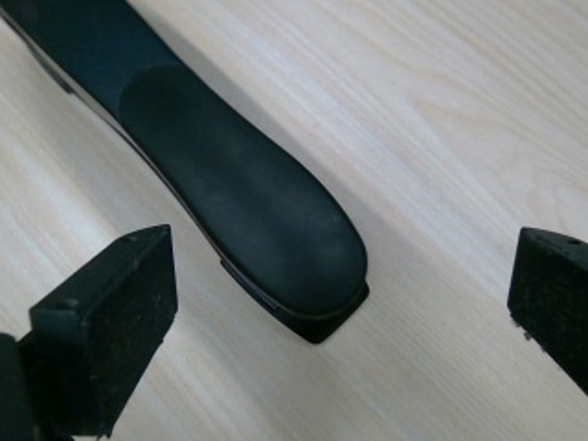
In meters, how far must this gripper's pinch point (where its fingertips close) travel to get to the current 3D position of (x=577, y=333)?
0.059

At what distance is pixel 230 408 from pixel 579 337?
157 millimetres

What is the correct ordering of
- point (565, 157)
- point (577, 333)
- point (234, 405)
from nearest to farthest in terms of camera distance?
point (577, 333)
point (234, 405)
point (565, 157)

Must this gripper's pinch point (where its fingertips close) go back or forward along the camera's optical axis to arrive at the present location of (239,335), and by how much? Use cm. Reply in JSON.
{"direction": "forward", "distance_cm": 8.4}

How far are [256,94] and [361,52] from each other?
0.214 feet

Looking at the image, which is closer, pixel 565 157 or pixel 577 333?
pixel 577 333

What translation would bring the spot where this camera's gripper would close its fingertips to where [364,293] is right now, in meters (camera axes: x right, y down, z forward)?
(0.023, 0.029, 0.084)

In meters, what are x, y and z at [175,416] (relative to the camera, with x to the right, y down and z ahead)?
(-0.055, 0.092, 0.189)

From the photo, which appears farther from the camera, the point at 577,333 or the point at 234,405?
the point at 234,405

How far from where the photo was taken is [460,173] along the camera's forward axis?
21.1 centimetres

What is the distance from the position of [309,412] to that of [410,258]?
8.9 centimetres

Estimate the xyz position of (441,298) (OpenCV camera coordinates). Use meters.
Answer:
(0.074, 0.039, 0.197)

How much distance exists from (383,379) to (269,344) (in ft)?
0.187

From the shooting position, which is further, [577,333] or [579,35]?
[579,35]

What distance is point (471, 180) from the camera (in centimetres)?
21.0

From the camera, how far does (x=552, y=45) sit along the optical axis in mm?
226

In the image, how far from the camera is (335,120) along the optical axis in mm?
219

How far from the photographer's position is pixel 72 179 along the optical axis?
0.216m

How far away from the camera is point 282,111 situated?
221 millimetres

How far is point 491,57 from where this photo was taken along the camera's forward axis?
22.5 centimetres

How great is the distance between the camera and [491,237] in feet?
0.665

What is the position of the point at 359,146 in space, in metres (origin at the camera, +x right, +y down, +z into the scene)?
(0.035, -0.040, 0.215)

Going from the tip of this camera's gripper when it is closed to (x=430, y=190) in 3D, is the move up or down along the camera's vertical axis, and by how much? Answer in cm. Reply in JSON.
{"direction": "up", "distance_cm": 2.2}

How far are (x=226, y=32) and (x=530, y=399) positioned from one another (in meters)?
0.252

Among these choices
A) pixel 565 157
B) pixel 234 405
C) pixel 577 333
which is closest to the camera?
pixel 577 333

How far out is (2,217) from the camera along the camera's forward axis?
0.212m
